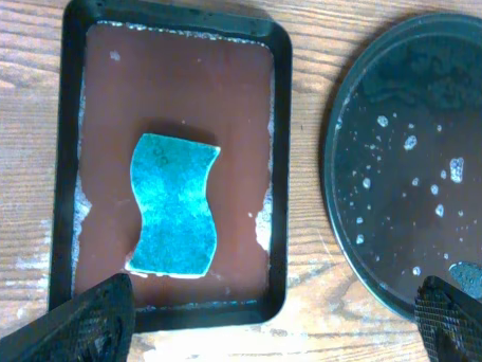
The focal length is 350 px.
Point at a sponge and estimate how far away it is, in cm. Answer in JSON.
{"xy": [173, 219], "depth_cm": 29.2}
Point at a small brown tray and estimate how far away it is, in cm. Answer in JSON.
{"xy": [104, 107], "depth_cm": 29.9}
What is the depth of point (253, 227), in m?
0.33
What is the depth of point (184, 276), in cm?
29.8
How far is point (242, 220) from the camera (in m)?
0.33
